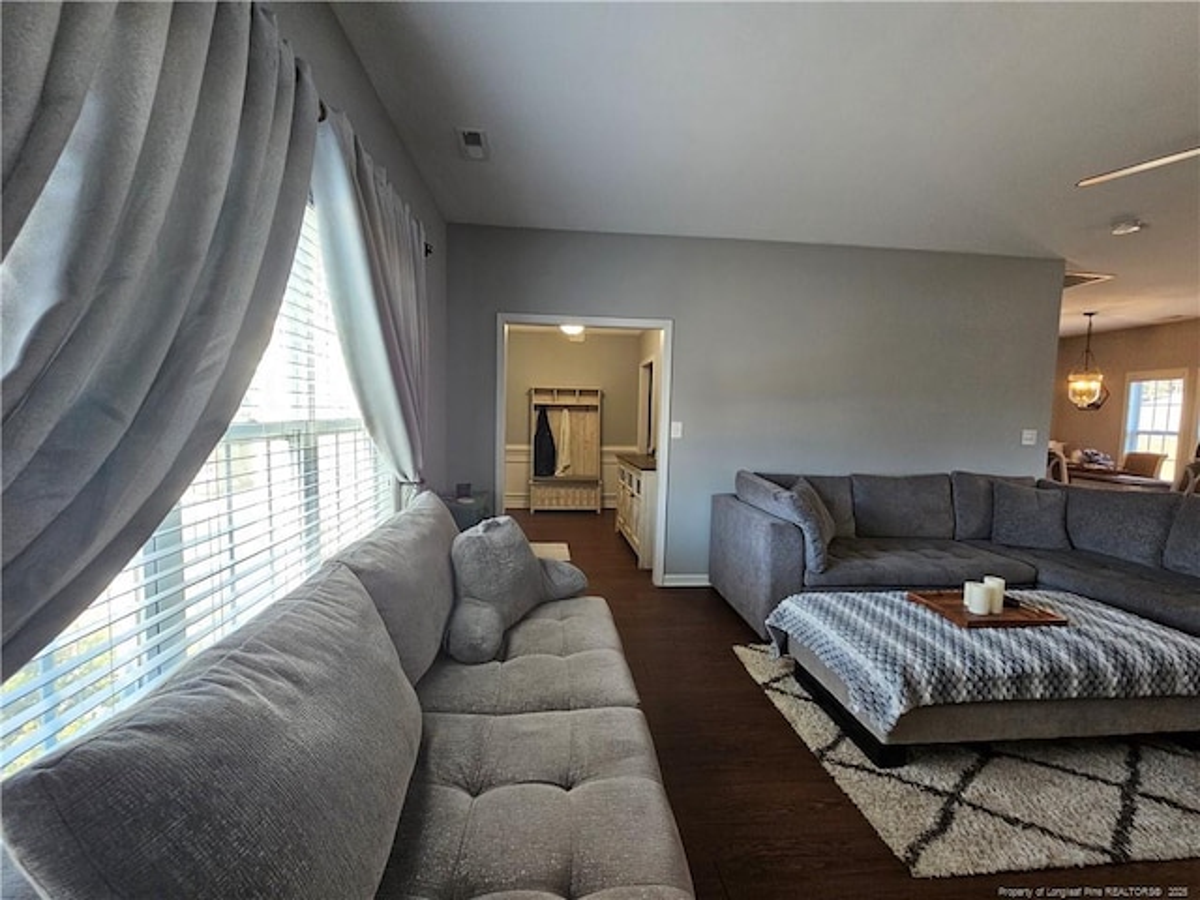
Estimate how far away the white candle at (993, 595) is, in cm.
208.8
